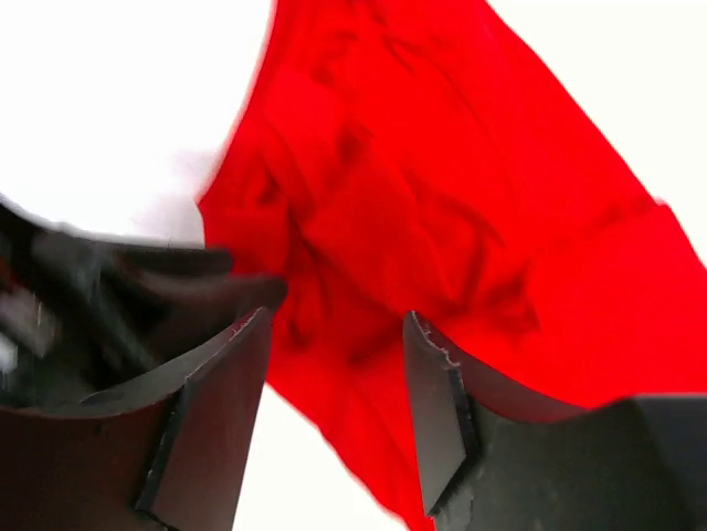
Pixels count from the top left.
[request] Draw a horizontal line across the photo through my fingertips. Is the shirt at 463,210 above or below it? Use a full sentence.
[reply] In the photo, the shirt at 463,210 is above the fingertips.
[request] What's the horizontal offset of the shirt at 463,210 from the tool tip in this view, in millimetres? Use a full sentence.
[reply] The arm's lateral step to align the jaws with the shirt at 463,210 is 68 mm right.
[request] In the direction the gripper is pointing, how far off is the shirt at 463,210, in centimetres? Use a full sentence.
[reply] For the fingertips to be even with the shirt at 463,210, the arm must advance 10.2 cm.
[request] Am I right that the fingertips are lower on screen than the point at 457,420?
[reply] No.
